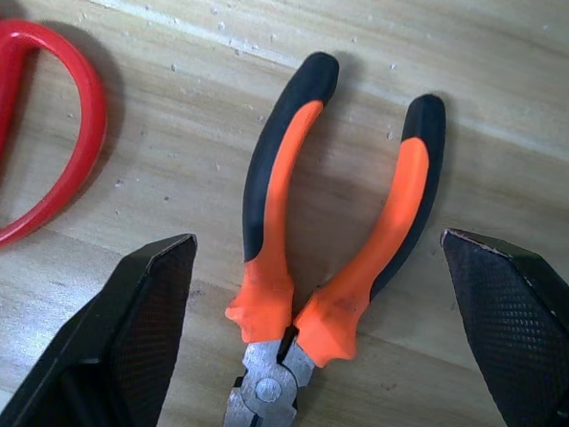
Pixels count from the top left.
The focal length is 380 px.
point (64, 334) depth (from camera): 6 centimeters
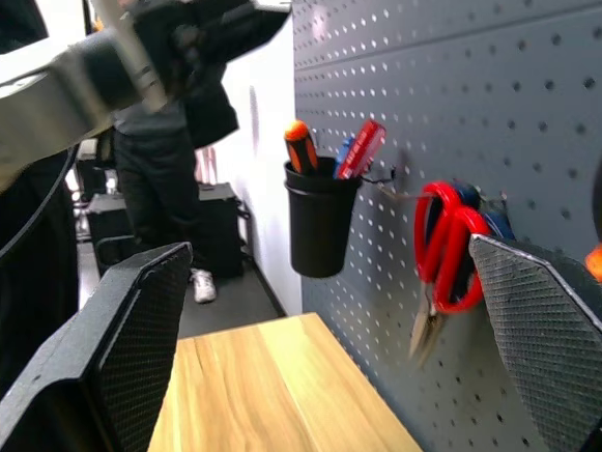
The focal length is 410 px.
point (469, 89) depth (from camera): 30 centimeters
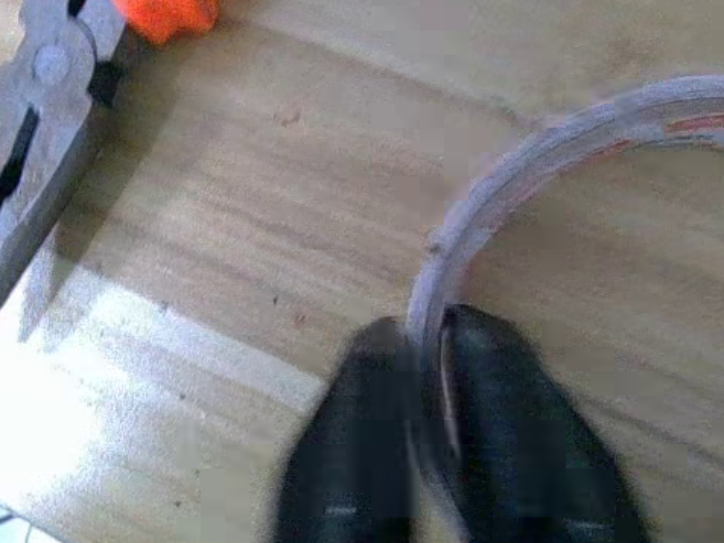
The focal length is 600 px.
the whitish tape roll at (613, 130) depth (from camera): 11 centimeters
